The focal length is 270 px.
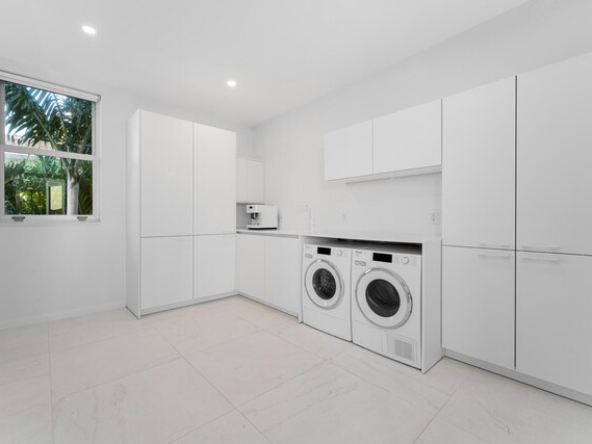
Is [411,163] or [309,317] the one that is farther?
[309,317]

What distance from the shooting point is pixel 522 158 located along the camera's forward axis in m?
1.80

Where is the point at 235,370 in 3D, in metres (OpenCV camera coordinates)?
(-0.44, 1.06, 1.92)

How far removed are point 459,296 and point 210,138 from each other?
3.13 meters

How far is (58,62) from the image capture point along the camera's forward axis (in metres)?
2.64

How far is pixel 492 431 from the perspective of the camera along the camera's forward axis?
4.67ft

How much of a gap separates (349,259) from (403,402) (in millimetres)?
1095

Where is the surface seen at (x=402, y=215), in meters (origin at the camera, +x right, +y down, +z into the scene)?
(1.05, -0.06, 2.75)

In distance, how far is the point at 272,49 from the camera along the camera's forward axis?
8.29ft

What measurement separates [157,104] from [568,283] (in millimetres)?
4367

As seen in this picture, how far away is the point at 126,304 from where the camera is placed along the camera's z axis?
3262 millimetres

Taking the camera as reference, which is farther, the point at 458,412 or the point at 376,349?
the point at 376,349

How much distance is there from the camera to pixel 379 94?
2.95 m

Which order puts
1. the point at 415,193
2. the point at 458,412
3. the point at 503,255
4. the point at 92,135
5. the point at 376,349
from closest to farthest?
the point at 458,412 → the point at 503,255 → the point at 376,349 → the point at 415,193 → the point at 92,135

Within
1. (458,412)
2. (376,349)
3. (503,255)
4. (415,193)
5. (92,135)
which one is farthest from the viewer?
(92,135)

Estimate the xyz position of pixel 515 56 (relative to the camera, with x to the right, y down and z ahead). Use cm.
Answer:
(168, -127, 215)

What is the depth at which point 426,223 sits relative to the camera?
2.59 metres

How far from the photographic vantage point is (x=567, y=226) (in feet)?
5.44

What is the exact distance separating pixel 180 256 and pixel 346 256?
198 centimetres

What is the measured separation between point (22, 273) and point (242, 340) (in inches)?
93.3

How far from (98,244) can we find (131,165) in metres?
1.00

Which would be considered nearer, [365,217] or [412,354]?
[412,354]

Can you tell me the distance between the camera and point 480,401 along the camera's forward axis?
165 cm
